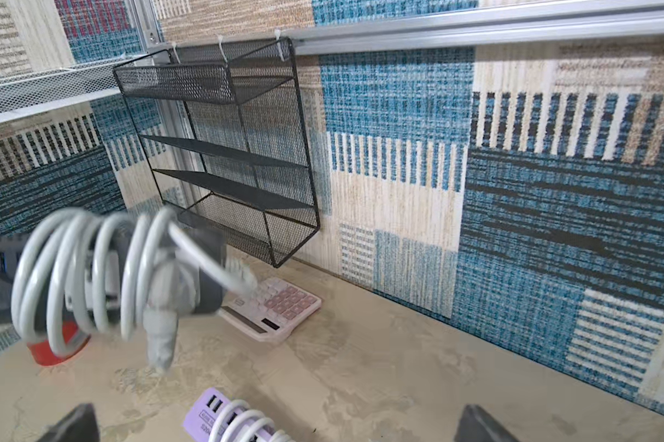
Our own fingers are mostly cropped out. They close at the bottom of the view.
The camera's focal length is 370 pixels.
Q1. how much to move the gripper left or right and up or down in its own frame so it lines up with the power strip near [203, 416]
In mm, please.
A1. left: 86 mm; down: 272 mm

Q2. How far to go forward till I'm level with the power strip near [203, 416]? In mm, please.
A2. 209 mm

